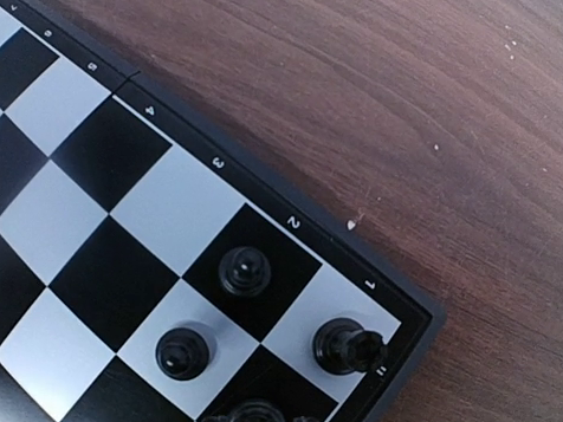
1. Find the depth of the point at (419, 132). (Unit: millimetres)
About 164 mm from the camera.
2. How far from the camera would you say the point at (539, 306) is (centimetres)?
Approximately 15.0 cm.
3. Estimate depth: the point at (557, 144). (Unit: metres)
Roughly 0.176 m from the viewpoint.
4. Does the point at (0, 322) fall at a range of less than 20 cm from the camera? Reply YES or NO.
YES
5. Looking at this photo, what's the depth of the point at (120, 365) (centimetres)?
It's roughly 10.9 cm from the lens.
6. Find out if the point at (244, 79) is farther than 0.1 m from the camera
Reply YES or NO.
YES
